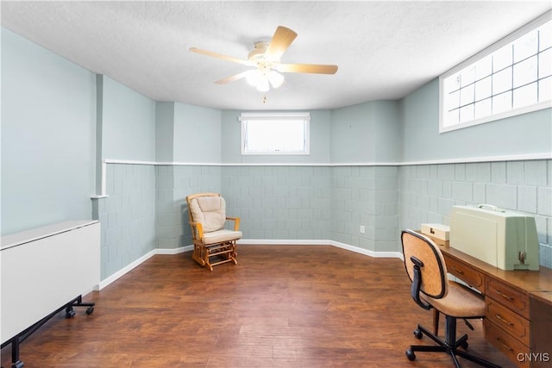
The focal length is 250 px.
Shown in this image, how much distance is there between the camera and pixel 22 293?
5.41ft

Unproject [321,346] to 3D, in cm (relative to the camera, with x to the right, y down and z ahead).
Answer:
(34, 122, 186)

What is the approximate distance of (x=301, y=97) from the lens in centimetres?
362

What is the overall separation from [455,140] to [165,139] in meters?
3.84

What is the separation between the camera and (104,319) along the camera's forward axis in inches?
85.9

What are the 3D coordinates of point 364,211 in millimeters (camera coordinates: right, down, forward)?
(1410, 440, 3955)

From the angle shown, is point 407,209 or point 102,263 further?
point 407,209

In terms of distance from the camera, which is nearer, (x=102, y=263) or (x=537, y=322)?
(x=537, y=322)

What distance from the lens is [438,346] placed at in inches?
70.6

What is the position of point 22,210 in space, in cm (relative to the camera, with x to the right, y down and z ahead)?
(-205, 22, 200)

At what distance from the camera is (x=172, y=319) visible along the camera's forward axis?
2178mm

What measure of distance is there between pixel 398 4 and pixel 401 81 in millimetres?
1573

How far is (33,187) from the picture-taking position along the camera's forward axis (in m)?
2.09

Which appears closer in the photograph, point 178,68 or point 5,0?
point 5,0

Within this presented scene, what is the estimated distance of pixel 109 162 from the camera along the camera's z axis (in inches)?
113

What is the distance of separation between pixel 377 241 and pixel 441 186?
1343mm

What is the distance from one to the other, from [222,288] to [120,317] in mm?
962

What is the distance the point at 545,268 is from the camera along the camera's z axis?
62.6 inches

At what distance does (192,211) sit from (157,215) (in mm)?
740

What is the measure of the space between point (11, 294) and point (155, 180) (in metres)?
2.43

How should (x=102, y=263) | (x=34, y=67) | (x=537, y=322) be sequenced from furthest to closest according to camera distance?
(x=102, y=263) > (x=34, y=67) > (x=537, y=322)

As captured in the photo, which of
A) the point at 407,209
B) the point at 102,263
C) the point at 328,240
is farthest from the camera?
the point at 328,240

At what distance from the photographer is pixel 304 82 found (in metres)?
3.01
